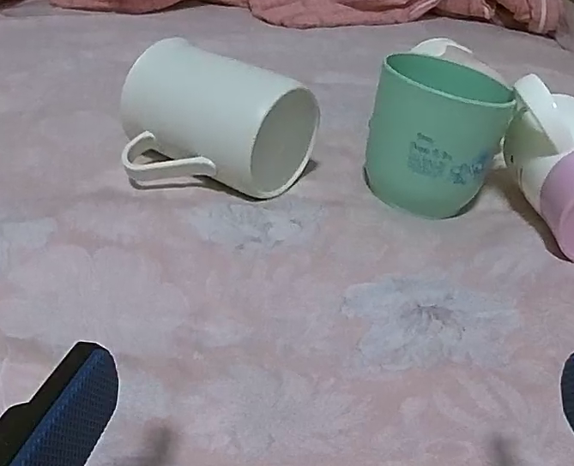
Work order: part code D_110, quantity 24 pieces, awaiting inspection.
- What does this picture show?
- Several cups and mugs, some lying on their sides, are on a pale pink floral cloth, with dark gripper fingertips at the lower edges.
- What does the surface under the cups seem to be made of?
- It seems to be a soft fabric, like a bedsheet.
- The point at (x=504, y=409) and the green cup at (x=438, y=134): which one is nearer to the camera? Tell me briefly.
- Going with the point at (x=504, y=409).
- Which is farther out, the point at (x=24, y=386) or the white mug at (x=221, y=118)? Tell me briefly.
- It would be the white mug at (x=221, y=118).
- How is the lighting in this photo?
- Soft and fairly even, slightly dim.
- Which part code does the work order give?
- The work order gives part code D_110.
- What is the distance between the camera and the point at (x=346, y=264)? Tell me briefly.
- About 26 cm from the camera.
